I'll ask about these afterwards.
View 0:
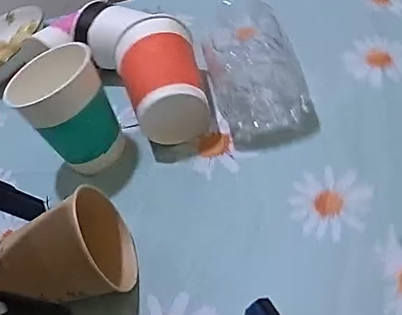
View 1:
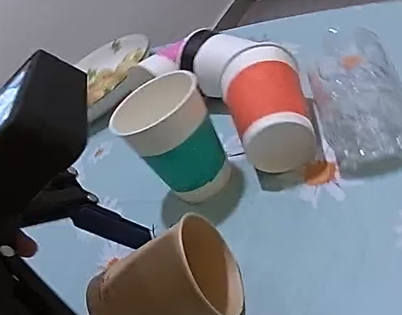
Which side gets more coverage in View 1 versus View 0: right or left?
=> left
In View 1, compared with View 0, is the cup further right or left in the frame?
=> right
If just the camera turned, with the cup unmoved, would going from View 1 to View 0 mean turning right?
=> yes
